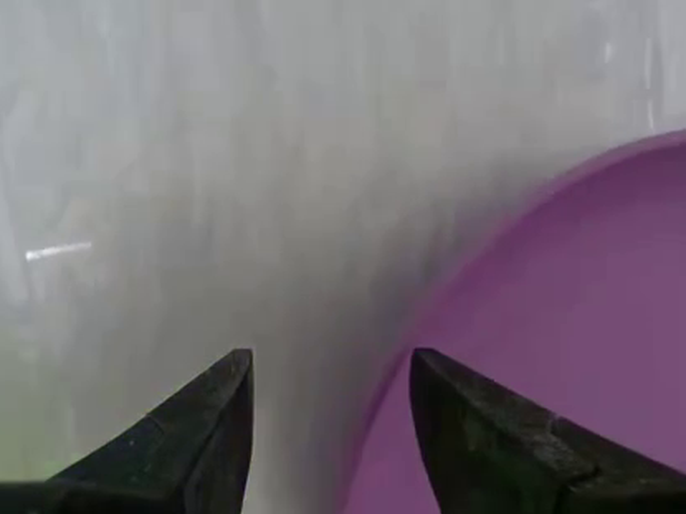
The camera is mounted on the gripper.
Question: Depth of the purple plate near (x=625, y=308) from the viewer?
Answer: 5.4 inches

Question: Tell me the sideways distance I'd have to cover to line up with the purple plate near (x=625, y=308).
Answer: right by 3.0 inches

